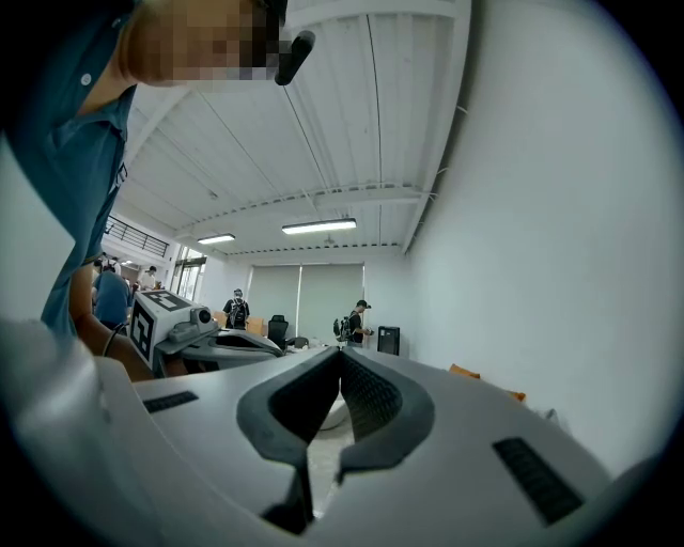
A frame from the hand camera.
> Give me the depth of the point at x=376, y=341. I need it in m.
3.29
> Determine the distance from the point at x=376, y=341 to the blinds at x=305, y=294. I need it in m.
2.10
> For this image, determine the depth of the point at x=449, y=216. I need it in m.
1.45
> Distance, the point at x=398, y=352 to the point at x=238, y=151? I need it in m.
3.74
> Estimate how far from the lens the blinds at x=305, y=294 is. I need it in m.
4.10
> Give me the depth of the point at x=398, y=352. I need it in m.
2.62
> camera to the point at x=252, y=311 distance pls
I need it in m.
4.29
